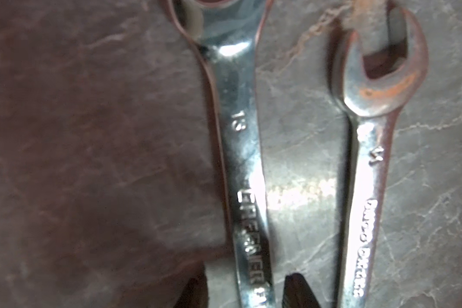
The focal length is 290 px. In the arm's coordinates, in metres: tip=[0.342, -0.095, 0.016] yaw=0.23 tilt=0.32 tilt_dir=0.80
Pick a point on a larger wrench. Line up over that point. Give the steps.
Larger wrench: pixel (240, 136)
Where the gripper would land: (244, 282)
Gap right in the image ~ -0.001 m
Gap up in the image ~ 0.048 m
Image right, in the arm's axes = (cos(yaw), sin(yaw)) = (cos(0.23), sin(0.23)) = (0.974, 0.228)
Image up, in the arm's axes = (-sin(yaw), cos(yaw)) = (-0.228, 0.974)
Move = gap right * image right + gap up * image up = -0.001 * (0.974, 0.228) + 0.048 * (-0.228, 0.974) = (-0.012, 0.047) m
Target = tip + move = (0.342, -0.095) + (-0.012, 0.047) = (0.330, -0.048) m
Length of the move = sqrt((-0.012)**2 + 0.047**2) = 0.049 m
Lined up before the move (within 0.02 m)? 0.049 >= 0.02, so no
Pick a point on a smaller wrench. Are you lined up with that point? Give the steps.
Smaller wrench: pixel (371, 154)
Where the gripper would land: (244, 282)
Gap right in the image ~ 0.042 m
Gap up in the image ~ 0.039 m
Image right, in the arm's axes = (cos(yaw), sin(yaw)) = (cos(0.23), sin(0.23)) = (0.974, 0.228)
Image up, in the arm's axes = (-sin(yaw), cos(yaw)) = (-0.228, 0.974)
Move = gap right * image right + gap up * image up = 0.042 * (0.974, 0.228) + 0.039 * (-0.228, 0.974) = (0.032, 0.048) m
Target = tip + move = (0.342, -0.095) + (0.032, 0.048) = (0.374, -0.047) m
Length of the move = sqrt(0.032**2 + 0.048**2) = 0.058 m
Lined up (within 0.02 m)? 0.058 >= 0.02, so no
